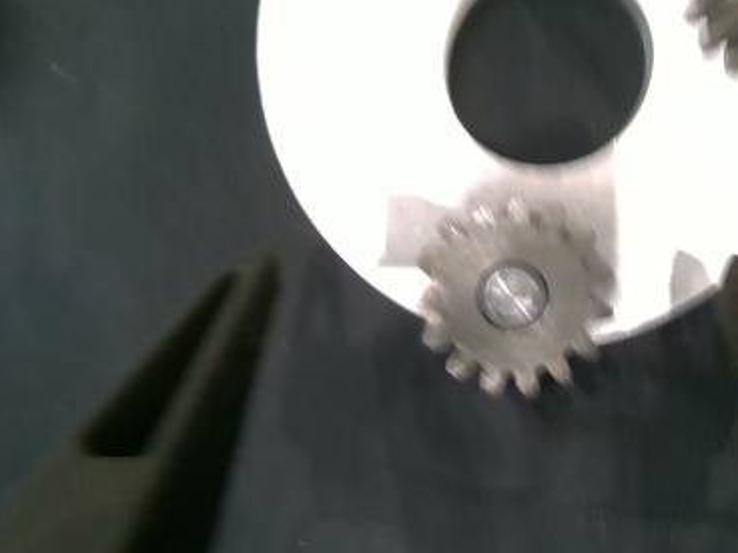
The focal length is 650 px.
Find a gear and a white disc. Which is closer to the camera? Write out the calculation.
Gear: at (514, 263), depth ≈ 13.1 cm
White disc: at (682, 193), depth ≈ 16.0 cm
Comparison: 13.1 < 16.0
Answer: gear
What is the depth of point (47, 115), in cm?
16.8
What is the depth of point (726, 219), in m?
0.161
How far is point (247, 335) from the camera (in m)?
0.107
